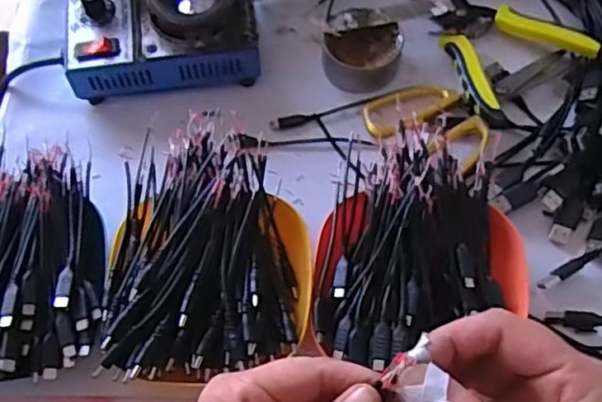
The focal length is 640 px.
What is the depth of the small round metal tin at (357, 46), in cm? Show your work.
Opposite edges: (362, 9), (362, 94)
Actual span ≈ 6.8 cm
Span in the image = 94 - 9 = 85 px
Depth = focal length × actual span / span in the image = 640 × 6.8 / 85 = 51.2 cm
